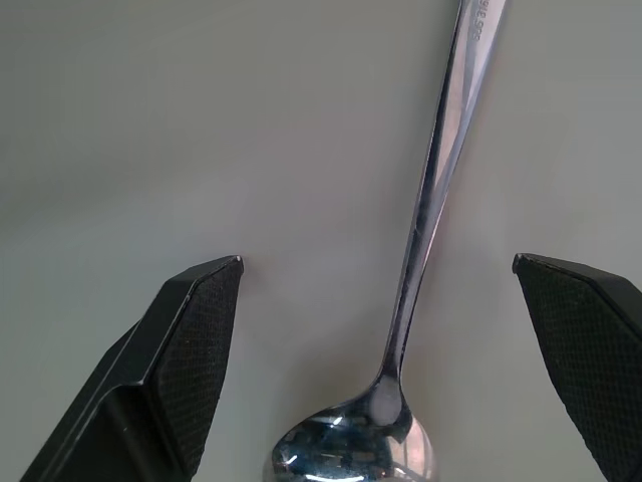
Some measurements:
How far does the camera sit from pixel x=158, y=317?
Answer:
Around 6.8 cm
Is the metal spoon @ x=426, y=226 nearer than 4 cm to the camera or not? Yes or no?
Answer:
No
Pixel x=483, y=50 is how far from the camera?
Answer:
Around 9.9 cm
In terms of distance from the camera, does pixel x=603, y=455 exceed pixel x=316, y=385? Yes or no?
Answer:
No
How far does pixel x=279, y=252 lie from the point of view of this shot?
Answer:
Around 10.6 cm
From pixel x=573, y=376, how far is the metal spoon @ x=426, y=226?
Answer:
Around 4.6 cm
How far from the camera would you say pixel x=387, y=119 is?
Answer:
Around 10.2 cm
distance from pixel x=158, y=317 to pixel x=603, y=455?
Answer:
Around 8.2 cm
